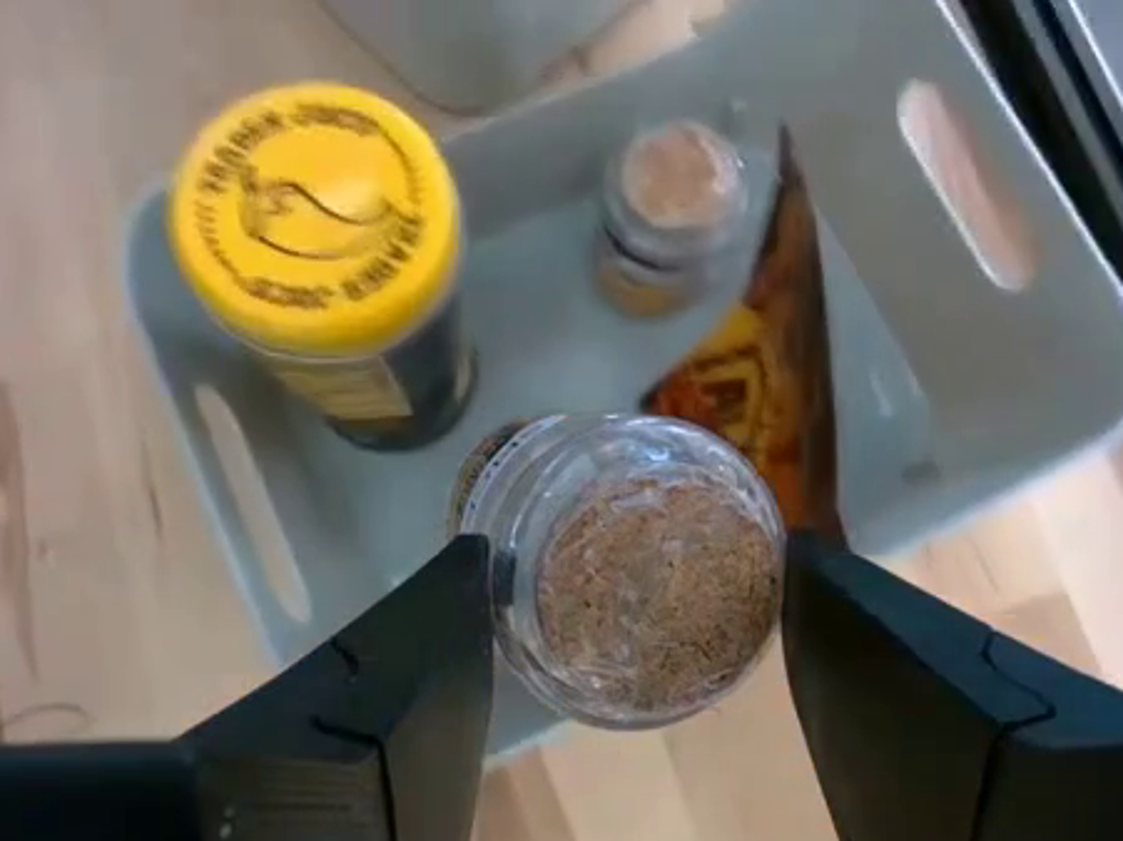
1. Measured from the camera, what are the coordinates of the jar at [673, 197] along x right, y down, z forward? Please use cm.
(2.4, -5.9, 19.8)
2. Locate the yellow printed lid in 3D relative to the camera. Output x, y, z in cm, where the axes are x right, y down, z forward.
(-4.4, -3.9, 13.8)
